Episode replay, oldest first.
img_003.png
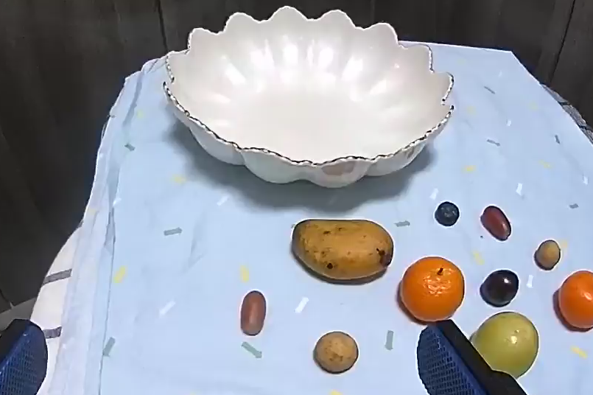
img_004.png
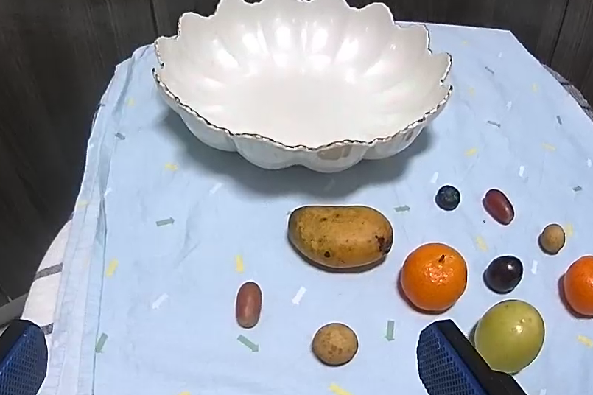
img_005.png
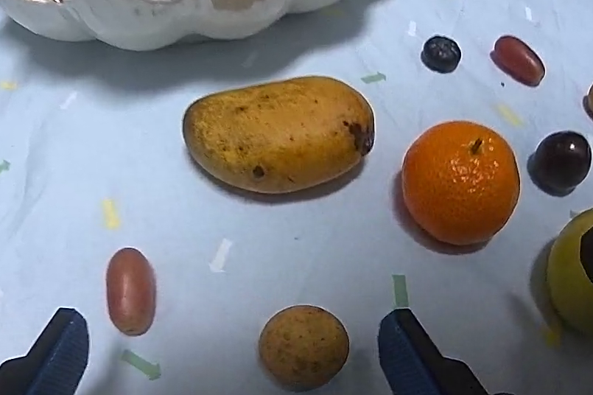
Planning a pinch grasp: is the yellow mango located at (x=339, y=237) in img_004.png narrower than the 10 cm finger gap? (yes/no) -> Yes.
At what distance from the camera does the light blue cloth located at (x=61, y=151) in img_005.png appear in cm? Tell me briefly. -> 20 cm from the camera.
